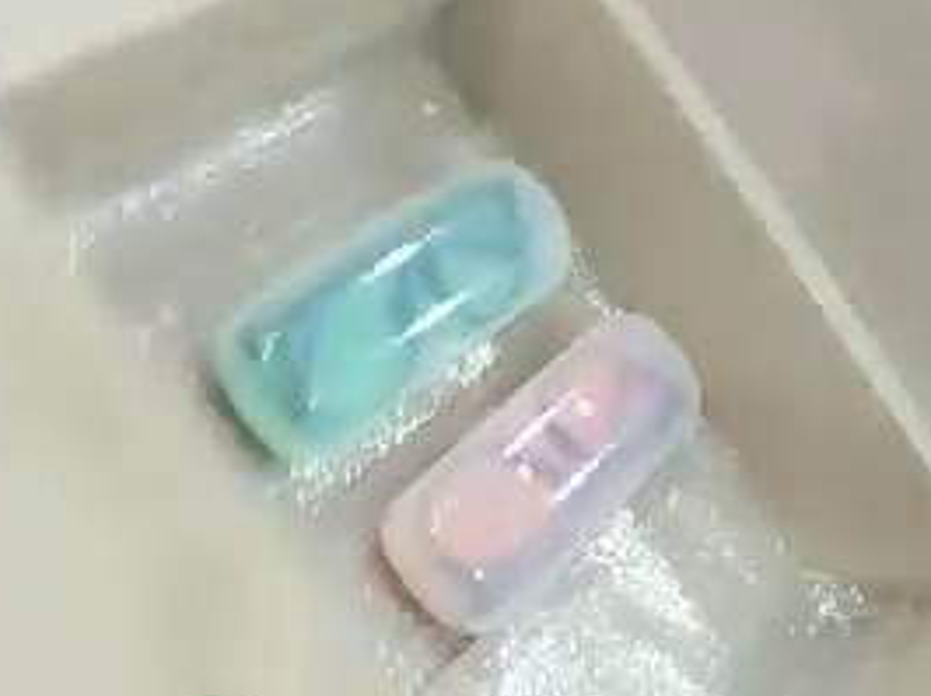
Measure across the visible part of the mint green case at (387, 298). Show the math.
Physical size ≈ 6.4 cm
Opposite edges: (349, 241), (444, 383)
Apparent size = √((444 − 349)² + (383 − 241)²) = 171 px
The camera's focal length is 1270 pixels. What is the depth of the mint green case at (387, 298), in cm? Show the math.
Distance from the camera = focal length × physical size ÷ apparent size = 1270 × 6.4 ÷ 171 = 47.5 cm
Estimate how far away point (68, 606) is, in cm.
29.0
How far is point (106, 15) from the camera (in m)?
0.366
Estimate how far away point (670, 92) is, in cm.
48.8
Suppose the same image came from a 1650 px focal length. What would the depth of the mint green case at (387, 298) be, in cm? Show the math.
Distance from the camera = focal length × physical size ÷ apparent size = 1650 × 6.4 ÷ 171 = 61.8 cm
